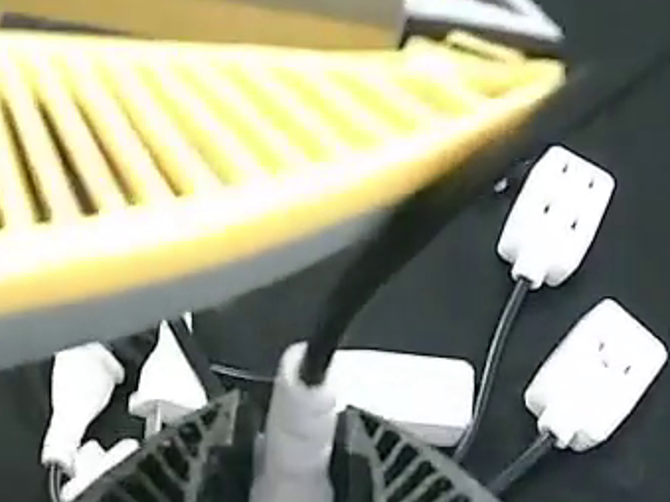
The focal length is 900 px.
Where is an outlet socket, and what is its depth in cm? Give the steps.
Location: (554, 216)
Edges: (514, 202), (591, 241)
Span in pixels = sqrt((591 - 514)**2 + (241 - 202)**2) = 86 px
Actual span ~ 3.2 cm
Distance = focal length * actual span / span in pixels = 900 * 3.2 / 86 = 33.5 cm
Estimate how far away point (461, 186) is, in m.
0.079
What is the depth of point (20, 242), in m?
0.064
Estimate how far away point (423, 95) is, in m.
0.081
